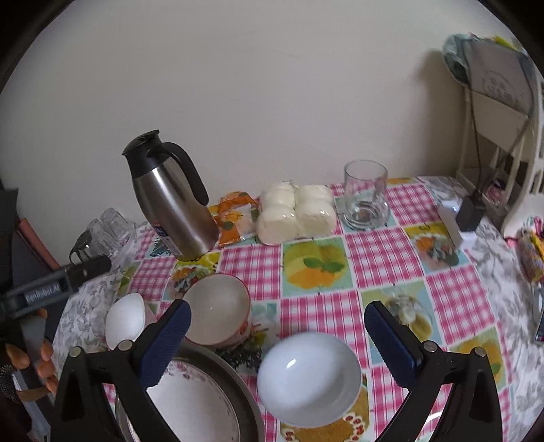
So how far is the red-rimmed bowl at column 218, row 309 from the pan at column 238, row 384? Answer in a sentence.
The distance is about 14.3 cm.
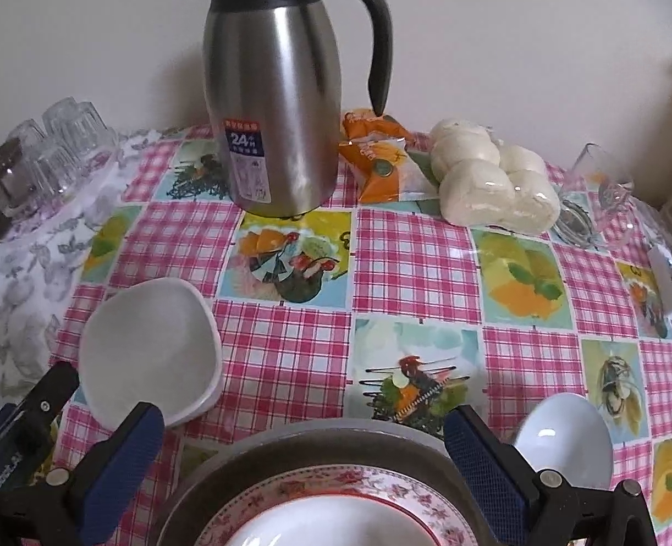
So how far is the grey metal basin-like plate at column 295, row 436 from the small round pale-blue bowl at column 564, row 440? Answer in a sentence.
The distance is about 22.5 cm.
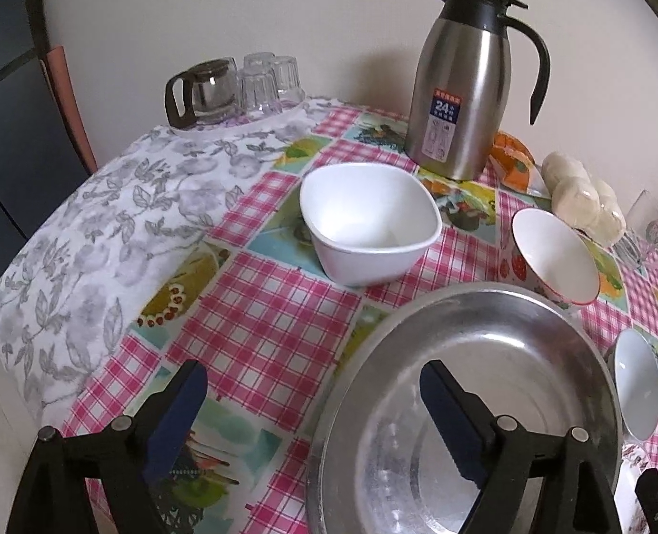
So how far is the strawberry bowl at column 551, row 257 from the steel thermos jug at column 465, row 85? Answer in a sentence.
The distance is about 21.4 cm.
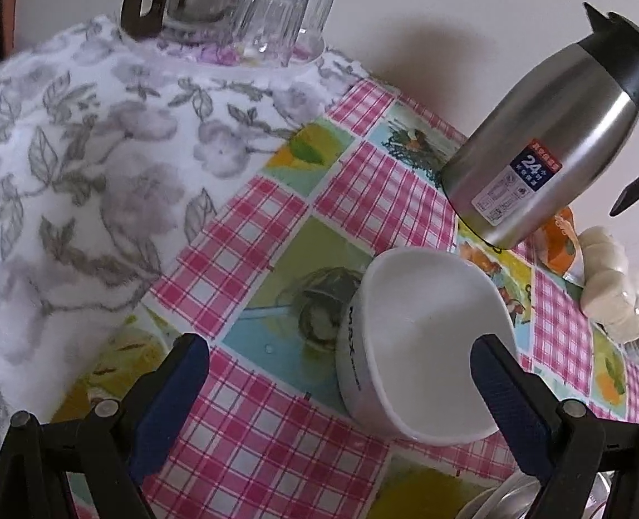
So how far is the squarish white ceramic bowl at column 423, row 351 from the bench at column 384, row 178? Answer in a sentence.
The distance is about 16.2 cm.
